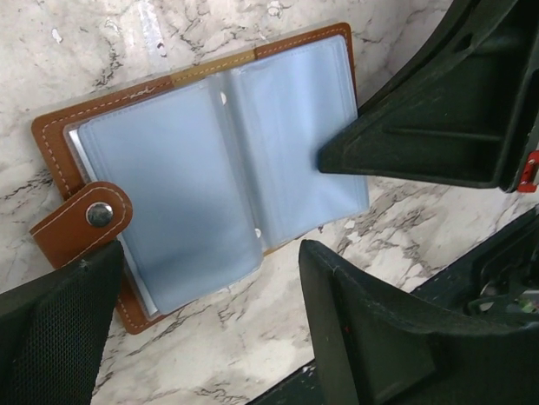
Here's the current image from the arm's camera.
| end effector to the card holder seen at [206, 137] axial | 4.5 cm |
